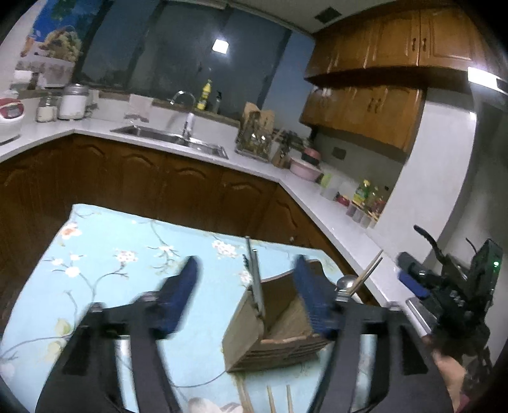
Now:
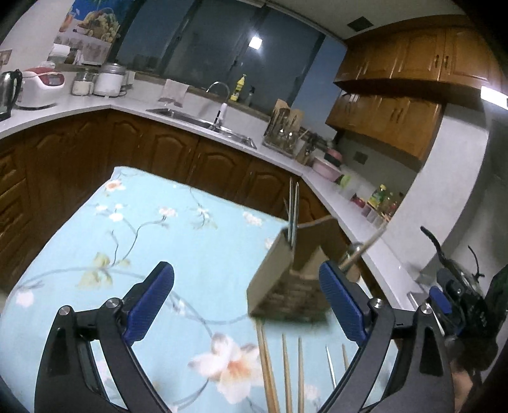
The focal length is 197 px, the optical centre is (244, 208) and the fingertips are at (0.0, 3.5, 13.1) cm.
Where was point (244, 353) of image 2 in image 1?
[226, 412]
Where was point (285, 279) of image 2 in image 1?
[258, 348]
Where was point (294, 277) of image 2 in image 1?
[268, 344]
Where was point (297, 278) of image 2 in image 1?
[271, 343]
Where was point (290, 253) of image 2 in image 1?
[259, 322]
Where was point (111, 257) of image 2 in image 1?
[71, 323]
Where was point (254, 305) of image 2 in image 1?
[230, 365]
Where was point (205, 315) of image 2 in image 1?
[177, 380]
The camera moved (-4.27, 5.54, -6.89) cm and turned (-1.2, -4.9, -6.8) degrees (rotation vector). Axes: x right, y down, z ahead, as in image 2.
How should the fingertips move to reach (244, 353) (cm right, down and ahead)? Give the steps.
Match in image 1: (226, 412)
Lens distortion: too large to triangulate
Estimated depth ≈ 22.3 cm
Right of the camera ≈ 0.0 cm
Down from the camera ≈ 20.5 cm
Offset = (right, down, depth) - fingertips = (0.0, 20.5, 22.3) - (0.0, 3.5, 13.1) = (0.0, 17.0, 9.2) cm
Between the fingers? no
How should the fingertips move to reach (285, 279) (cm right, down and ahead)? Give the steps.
Match in image 1: (258, 348)
Lens distortion: too large to triangulate
Estimated depth ≈ 24.4 cm
Right of the camera ≈ 5.4 cm
Down from the camera ≈ 9.4 cm
Offset = (right, down, depth) - fingertips = (5.4, 9.4, 24.4) - (0.0, 3.5, 13.1) = (5.4, 5.9, 11.3) cm
Between the fingers? no
